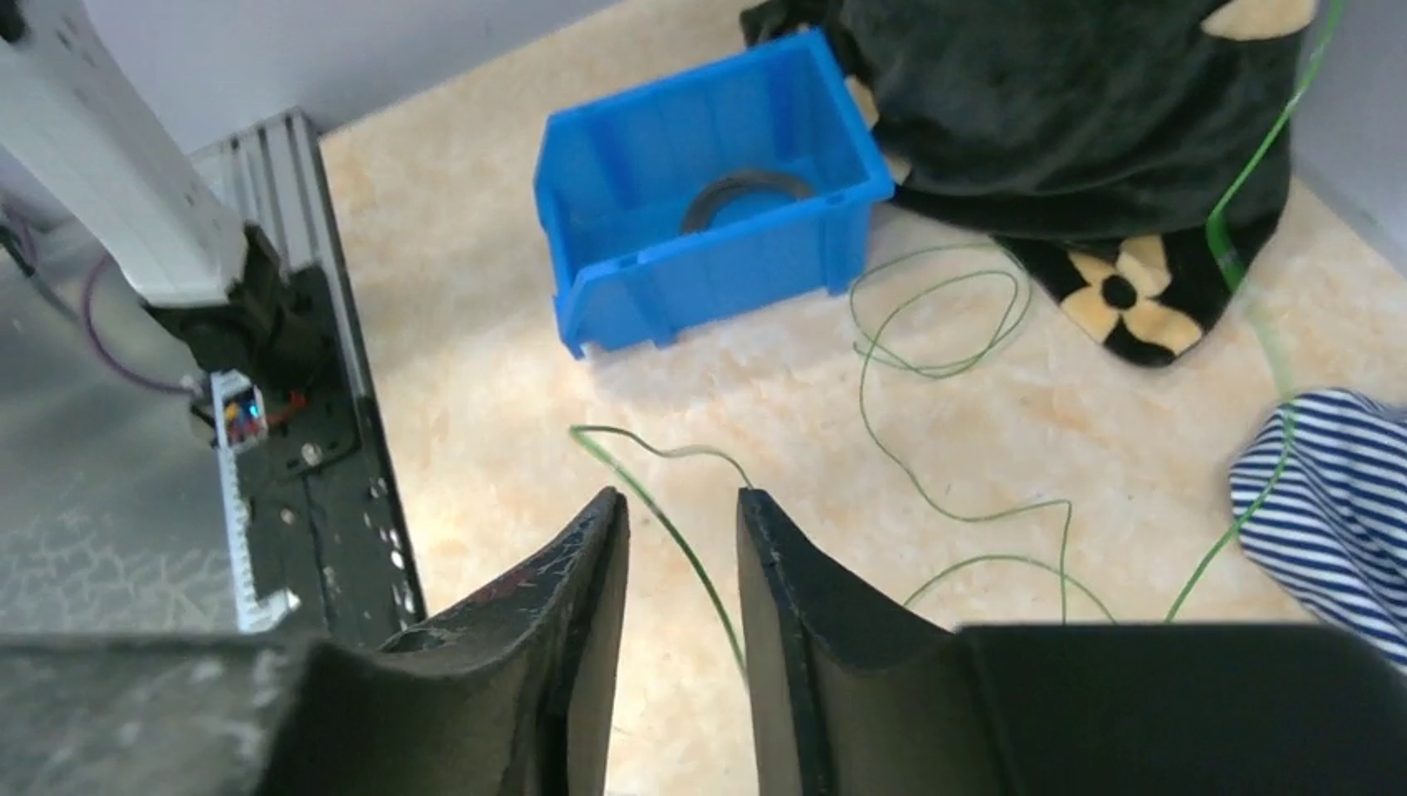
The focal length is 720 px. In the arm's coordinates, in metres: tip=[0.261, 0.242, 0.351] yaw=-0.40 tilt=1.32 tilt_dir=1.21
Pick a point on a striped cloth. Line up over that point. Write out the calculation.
Striped cloth: pixel (1326, 529)
Where the gripper would land: (771, 666)
Gap right in the image ≈ 0.314 m
Gap up in the image ≈ 0.062 m
Image right, in the arm's axes = (cos(yaw), sin(yaw)) = (cos(-0.40), sin(-0.40)) = (0.921, -0.389)
Image up, in the arm's axes = (-sin(yaw), cos(yaw)) = (0.389, 0.921)
Move = gap right × image right + gap up × image up = 0.314 × (0.921, -0.389) + 0.062 × (0.389, 0.921) = (0.313, -0.065) m
Target = tip + move = (0.261, 0.242) + (0.313, -0.065) = (0.574, 0.177) m
Length of the move = √(0.313² + (-0.065)²) = 0.320 m
Lined up before moving (within 0.02 m)? 0.320 ≥ 0.02, so no
